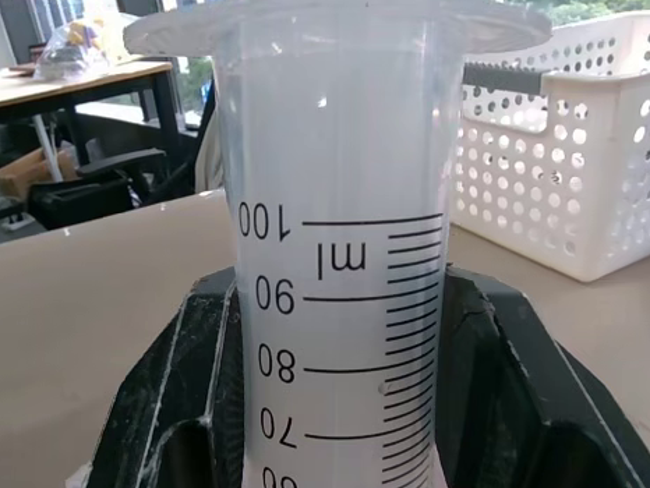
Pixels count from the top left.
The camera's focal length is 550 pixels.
Depth estimate for the spot at pixel (x=645, y=214), please. (in centimetres)
33.9 cm
camera to the spot at pixel (x=479, y=460) distance pls
(in centimetres)
7.4 cm
What's the range from the camera to the spot at pixel (x=460, y=343)? (in centimetres)
7.6 cm
Tell me how far into the scene the spot at pixel (x=317, y=283) sits, measured from the camera. (in centimetres)
7.4 cm
Distance from the spot at pixel (x=209, y=292) to the spot at pixel (x=479, y=460)? (in centimetres)
4.4 cm
Estimate depth: the spot at pixel (x=292, y=229). (in centimetres)
7.4 cm
Tell me the distance between the spot at pixel (x=405, y=187) and the spot at pixel (x=317, y=283). (in centimetres)
1.7 cm
